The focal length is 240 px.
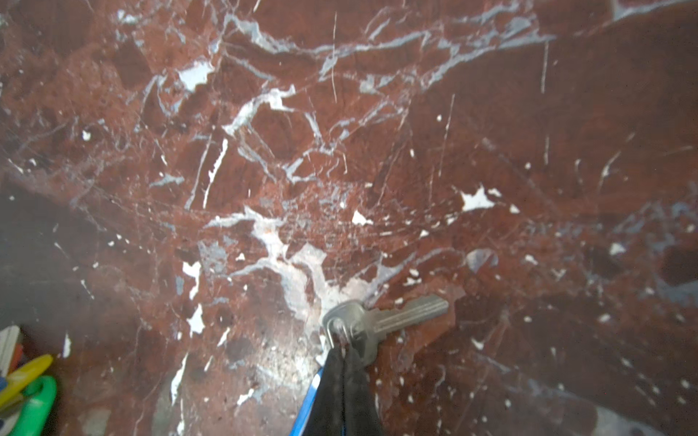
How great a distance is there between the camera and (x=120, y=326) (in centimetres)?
13.1

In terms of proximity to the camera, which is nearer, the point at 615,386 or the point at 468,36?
the point at 615,386

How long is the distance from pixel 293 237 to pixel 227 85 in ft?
0.282

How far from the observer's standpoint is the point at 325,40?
12.4 centimetres

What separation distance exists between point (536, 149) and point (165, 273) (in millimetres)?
183

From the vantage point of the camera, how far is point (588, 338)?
92 millimetres

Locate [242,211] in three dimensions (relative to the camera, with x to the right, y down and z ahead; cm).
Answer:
(-4.9, -0.4, 12.4)

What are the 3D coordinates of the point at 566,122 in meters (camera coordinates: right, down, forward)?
(0.092, -0.037, 0.100)

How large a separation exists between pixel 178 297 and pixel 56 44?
0.180 m

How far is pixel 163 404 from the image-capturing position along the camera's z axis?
12.3cm

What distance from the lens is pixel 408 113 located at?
0.113m

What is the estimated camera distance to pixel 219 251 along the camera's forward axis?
0.124 m

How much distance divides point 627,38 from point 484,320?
0.121 m

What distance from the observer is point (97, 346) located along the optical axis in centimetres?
13.3

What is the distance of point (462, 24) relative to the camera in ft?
0.366
